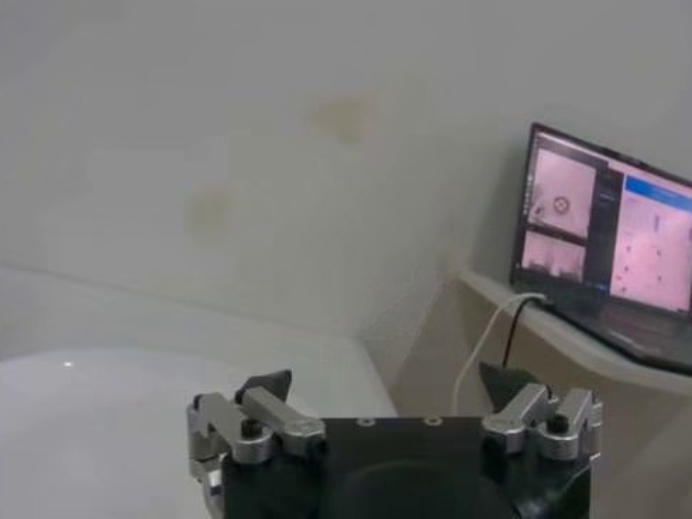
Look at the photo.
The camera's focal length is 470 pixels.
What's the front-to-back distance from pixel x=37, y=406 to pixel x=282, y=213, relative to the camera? Around 32.4 cm deeper.
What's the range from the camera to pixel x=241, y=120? 65.6 cm, roughly.
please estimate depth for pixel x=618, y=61 Estimated at 74.3 cm.
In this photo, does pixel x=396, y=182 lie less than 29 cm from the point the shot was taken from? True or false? False
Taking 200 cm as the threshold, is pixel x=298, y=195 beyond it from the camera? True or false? False
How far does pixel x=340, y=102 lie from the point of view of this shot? That's 67.6 cm.
